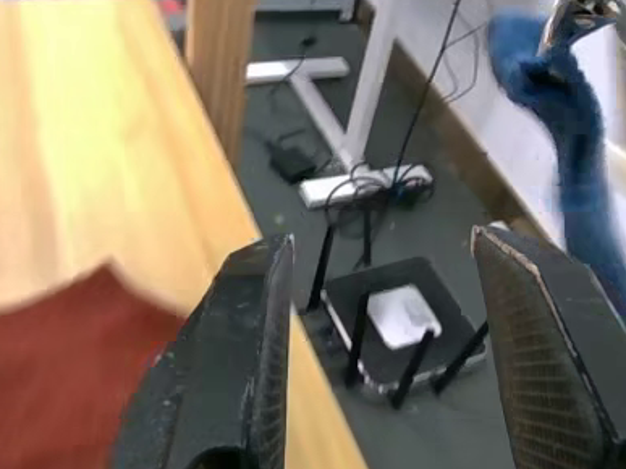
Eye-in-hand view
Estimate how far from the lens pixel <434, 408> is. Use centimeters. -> 103.5 cm
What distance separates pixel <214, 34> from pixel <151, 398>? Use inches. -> 18.3 in
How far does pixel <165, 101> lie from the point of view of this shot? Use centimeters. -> 44.5 cm
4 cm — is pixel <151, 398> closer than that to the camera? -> no
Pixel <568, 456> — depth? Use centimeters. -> 6.8 cm
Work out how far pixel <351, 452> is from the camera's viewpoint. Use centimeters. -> 28.0 cm
